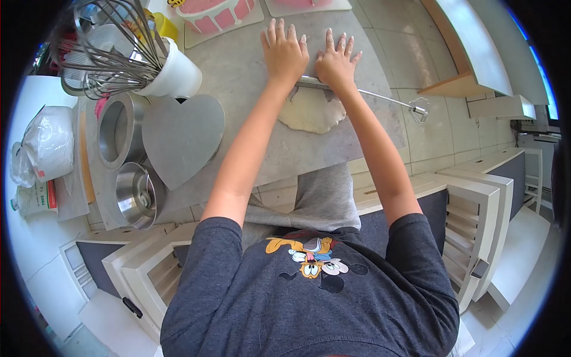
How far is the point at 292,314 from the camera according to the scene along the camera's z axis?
153mm

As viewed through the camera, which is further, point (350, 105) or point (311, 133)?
point (311, 133)

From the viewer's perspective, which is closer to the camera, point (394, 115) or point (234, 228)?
point (234, 228)

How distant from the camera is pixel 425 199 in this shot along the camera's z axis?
0.54 m

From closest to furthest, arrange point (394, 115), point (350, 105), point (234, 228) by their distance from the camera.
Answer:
point (234, 228) < point (350, 105) < point (394, 115)

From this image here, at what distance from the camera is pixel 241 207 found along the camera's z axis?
25.0 cm

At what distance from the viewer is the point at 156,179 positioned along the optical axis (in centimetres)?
30.7

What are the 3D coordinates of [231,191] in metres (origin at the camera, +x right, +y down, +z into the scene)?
(-0.076, 0.010, 0.245)

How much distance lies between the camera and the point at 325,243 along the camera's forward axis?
31.6cm

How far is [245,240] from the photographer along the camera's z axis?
0.46 meters

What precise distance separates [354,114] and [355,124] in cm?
1.9

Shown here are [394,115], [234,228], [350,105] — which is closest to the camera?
[234,228]

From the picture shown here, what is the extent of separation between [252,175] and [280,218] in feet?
0.65

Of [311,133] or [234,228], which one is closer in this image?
[234,228]

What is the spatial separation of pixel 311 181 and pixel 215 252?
0.920 feet

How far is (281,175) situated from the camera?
0.37 metres

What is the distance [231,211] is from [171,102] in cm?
23.5

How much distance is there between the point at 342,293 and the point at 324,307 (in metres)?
0.04

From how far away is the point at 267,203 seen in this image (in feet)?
2.82

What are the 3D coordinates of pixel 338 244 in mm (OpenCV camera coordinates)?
(91, 104, 298)

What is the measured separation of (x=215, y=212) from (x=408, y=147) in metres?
0.95

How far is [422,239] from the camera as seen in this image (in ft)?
0.61

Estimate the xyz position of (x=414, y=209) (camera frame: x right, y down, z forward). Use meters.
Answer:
(0.185, 0.035, 0.215)
